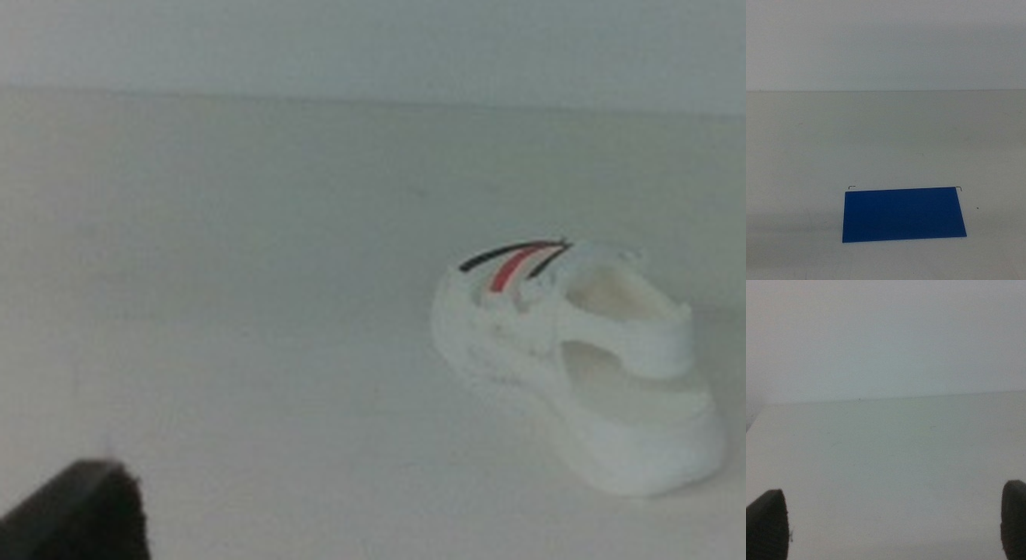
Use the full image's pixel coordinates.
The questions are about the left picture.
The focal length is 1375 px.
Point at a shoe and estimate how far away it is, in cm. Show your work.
Pixel: (571, 363)
Opposite edges: (475, 255), (720, 464)
Size in the image = sqrt((720 - 475)^2 + (464 - 255)^2) = 322 px
Physical size: about 10.2 cm
Depth = focal length * physical size / size in the image = 1375 * 10.2 / 322 = 43.6 cm
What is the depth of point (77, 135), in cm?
60.4
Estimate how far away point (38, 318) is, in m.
0.478
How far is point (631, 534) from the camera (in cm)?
39.0
